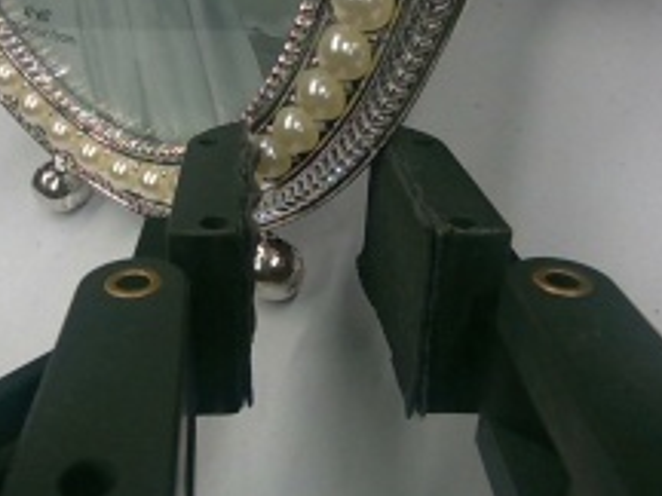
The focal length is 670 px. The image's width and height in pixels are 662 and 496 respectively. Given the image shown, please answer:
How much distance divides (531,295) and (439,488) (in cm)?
4.5

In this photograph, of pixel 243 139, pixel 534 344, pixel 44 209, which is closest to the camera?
pixel 534 344

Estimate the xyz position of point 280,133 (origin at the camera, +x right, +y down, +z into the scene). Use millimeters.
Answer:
(-8, -17, 99)

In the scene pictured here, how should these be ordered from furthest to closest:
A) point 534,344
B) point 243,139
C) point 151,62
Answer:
1. point 151,62
2. point 243,139
3. point 534,344

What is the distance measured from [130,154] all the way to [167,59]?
0.020 meters

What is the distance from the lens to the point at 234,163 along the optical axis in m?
0.093

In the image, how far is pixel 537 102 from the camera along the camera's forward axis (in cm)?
13.5

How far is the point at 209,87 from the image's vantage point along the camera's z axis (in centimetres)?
11.6

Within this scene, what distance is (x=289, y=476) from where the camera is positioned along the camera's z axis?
0.360ft

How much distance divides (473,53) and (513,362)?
0.088m

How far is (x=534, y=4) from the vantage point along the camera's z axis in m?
0.147

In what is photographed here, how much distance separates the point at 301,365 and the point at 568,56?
0.083 meters

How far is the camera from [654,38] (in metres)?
0.137

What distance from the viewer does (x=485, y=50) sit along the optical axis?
14.4cm

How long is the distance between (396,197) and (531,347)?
0.094 feet

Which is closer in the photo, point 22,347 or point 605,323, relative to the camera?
point 605,323

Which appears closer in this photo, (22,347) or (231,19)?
(231,19)

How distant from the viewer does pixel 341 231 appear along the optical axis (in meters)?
0.129

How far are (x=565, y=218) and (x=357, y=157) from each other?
0.048m

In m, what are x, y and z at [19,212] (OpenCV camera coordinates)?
(-0.072, -0.008, 0.147)

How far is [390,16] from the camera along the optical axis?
8.4cm

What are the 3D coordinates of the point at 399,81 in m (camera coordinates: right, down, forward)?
(0.009, -0.022, 0.086)

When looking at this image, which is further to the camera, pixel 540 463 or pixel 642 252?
pixel 642 252
